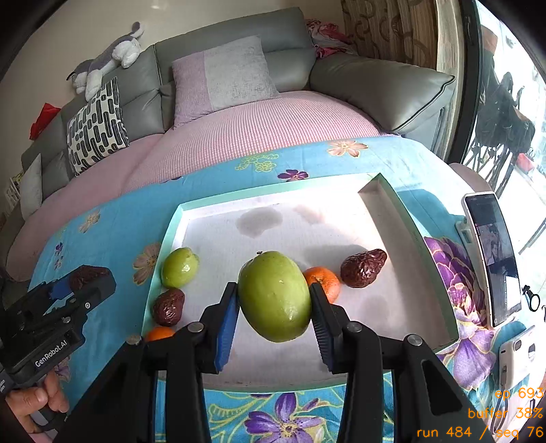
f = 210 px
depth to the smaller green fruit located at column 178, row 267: 20.8 centimetres
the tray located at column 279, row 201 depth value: 28.5 centimetres
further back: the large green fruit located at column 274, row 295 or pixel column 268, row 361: Pixel column 268, row 361
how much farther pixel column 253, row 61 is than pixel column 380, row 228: 36.2 centimetres
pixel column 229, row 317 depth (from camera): 8.9 centimetres
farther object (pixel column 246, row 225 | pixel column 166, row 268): Pixel column 246, row 225
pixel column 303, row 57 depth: 70.4 centimetres
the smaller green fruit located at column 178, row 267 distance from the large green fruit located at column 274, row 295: 15.2 centimetres
